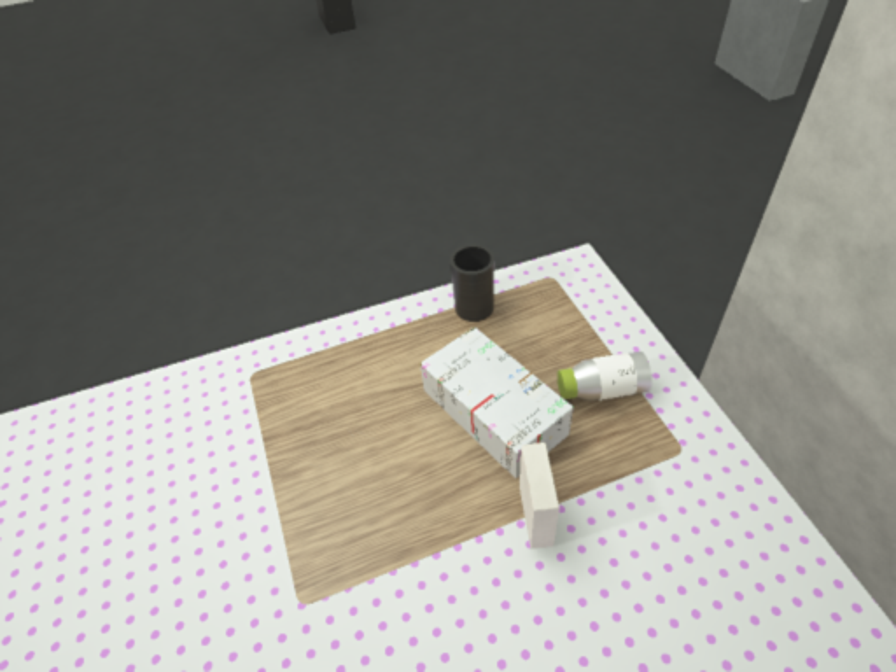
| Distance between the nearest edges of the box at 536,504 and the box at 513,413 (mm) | 9 |
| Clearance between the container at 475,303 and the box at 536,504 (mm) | 215 |
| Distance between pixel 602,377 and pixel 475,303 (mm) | 170 |
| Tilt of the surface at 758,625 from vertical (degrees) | 90 |
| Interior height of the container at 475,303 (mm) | 70 |
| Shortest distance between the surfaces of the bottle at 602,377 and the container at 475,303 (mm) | 122 |
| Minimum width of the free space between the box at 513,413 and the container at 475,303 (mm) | 49 |
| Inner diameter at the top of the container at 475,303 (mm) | 41 |
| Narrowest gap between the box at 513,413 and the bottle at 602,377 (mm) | 19 |
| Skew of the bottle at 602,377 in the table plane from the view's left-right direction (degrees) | 9 |
